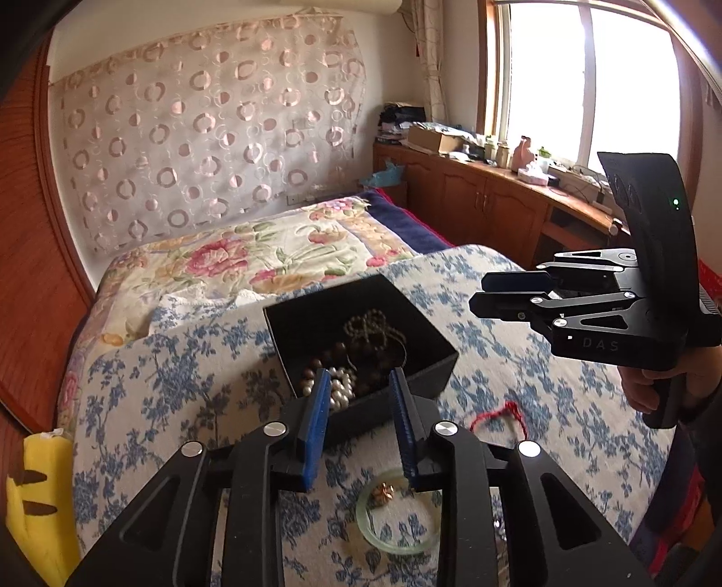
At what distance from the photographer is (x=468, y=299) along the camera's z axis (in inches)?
13.87

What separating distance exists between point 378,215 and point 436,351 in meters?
1.162

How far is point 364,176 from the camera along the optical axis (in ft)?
7.014

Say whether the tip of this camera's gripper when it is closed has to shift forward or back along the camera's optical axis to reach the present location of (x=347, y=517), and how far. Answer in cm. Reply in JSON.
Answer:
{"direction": "forward", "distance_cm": 2.8}

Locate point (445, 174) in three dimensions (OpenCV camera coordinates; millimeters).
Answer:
(521, -821, 1516)

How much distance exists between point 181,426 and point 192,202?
1930mm

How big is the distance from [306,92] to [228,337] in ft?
6.513

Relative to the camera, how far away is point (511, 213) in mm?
1217

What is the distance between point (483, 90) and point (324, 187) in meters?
1.431

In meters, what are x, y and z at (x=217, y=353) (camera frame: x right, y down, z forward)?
(-0.160, 0.052, 0.277)

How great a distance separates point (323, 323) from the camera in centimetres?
28.4

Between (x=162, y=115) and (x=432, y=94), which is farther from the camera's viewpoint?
(x=432, y=94)

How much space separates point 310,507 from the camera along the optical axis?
0.537ft

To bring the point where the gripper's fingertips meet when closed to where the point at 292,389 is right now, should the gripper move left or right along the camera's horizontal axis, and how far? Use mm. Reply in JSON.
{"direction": "left", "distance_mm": 47}

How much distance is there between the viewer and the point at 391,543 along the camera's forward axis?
0.468 ft

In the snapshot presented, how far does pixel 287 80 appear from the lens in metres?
1.391

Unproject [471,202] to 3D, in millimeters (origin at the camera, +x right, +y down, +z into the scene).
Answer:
(636, -602, 1427)

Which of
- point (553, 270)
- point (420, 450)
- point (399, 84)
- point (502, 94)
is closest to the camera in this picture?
point (420, 450)

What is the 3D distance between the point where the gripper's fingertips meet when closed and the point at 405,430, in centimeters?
5.4

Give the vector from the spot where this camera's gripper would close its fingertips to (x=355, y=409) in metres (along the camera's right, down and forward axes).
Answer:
(-0.003, 0.034, 0.049)

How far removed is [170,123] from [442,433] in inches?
82.49

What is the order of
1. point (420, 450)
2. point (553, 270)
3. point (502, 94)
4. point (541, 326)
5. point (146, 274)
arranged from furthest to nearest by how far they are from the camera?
point (502, 94) > point (146, 274) > point (553, 270) > point (541, 326) > point (420, 450)

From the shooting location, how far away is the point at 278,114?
5.051ft

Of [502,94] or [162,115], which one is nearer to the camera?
[162,115]

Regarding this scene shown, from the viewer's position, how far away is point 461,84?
145.1 centimetres

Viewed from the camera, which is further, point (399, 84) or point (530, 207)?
point (399, 84)

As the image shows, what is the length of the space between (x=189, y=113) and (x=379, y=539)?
6.968ft
